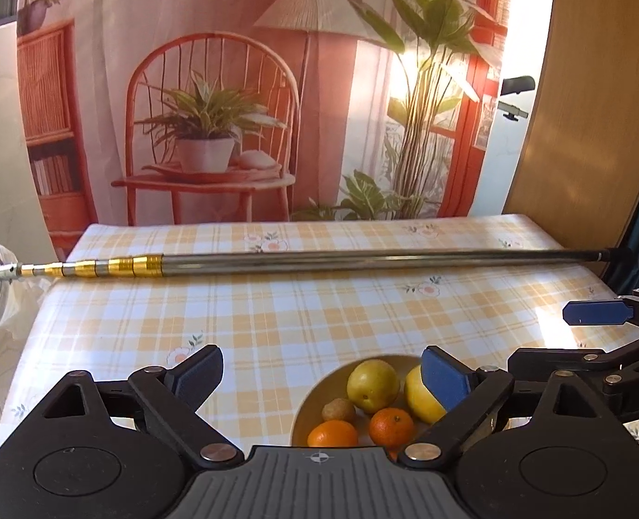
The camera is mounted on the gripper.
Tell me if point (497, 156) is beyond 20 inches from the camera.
Yes
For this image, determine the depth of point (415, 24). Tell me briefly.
24.8 inches or so.
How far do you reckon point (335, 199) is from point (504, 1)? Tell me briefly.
27.8 inches or so.
